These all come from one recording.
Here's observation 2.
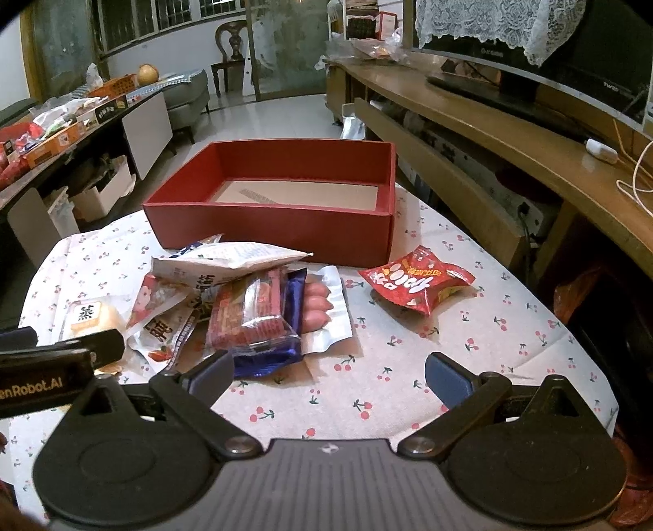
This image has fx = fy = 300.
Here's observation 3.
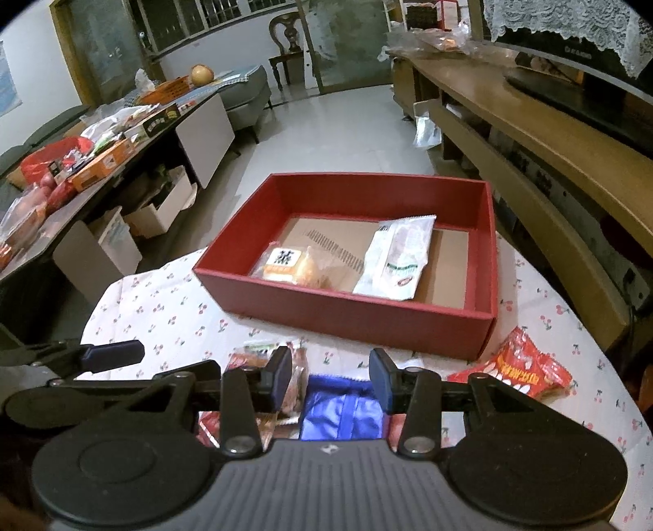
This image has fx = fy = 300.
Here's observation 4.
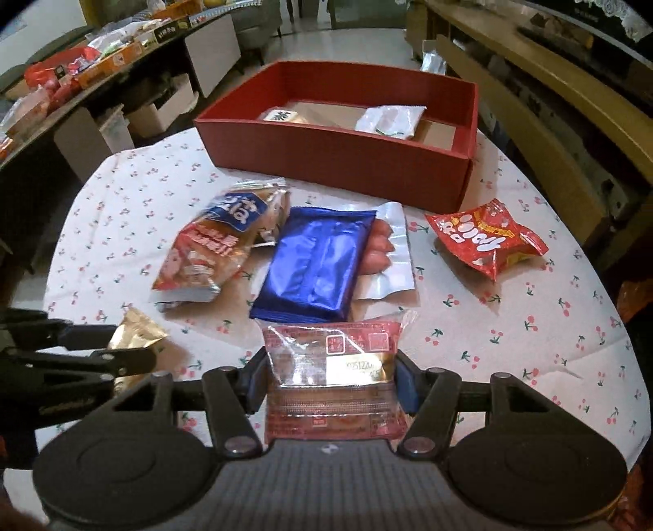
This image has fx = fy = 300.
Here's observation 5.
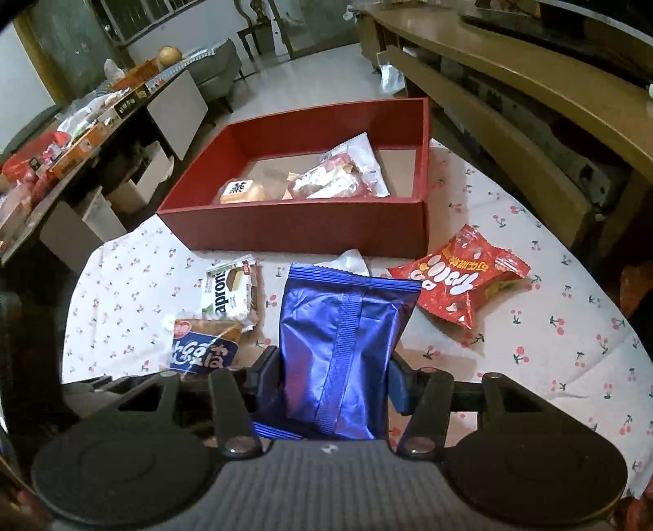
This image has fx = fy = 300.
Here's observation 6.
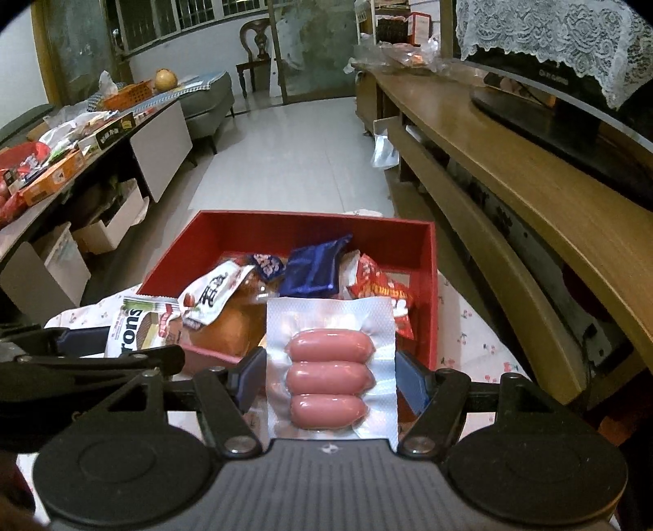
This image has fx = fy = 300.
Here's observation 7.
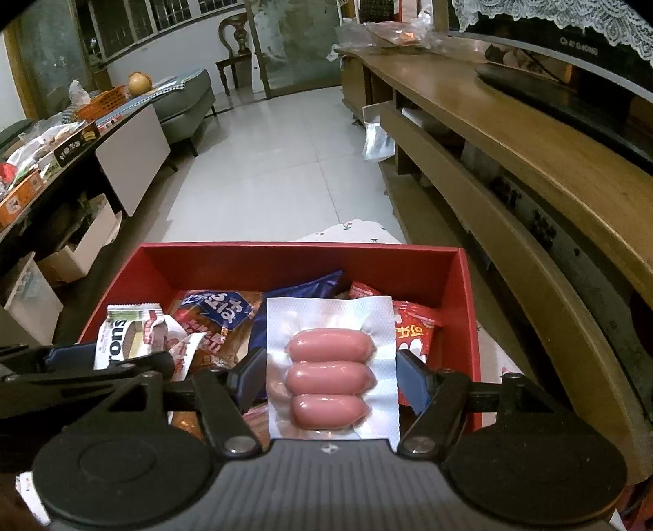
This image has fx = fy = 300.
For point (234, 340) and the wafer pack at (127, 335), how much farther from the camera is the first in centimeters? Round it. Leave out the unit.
8
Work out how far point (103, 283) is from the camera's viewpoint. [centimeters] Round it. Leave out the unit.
70
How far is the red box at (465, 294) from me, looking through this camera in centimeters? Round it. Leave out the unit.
17
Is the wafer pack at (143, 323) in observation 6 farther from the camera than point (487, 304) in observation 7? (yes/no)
no
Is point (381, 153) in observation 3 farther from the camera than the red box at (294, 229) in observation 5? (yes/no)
yes
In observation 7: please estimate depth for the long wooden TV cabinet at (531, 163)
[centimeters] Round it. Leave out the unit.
18
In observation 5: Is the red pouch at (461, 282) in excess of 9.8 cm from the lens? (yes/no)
yes
